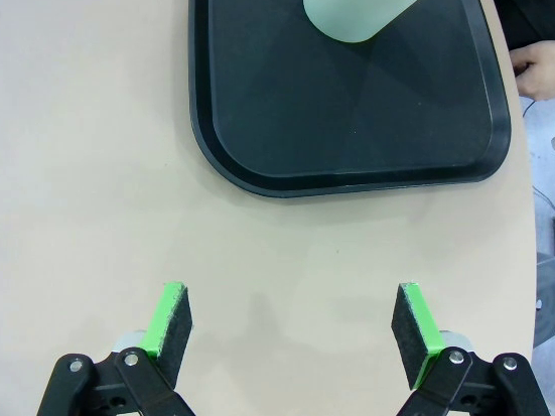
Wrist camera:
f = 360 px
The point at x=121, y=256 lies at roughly 231 mm from the camera.
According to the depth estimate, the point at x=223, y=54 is 245 mm from the camera.
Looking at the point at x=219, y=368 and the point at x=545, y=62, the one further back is the point at x=545, y=62.
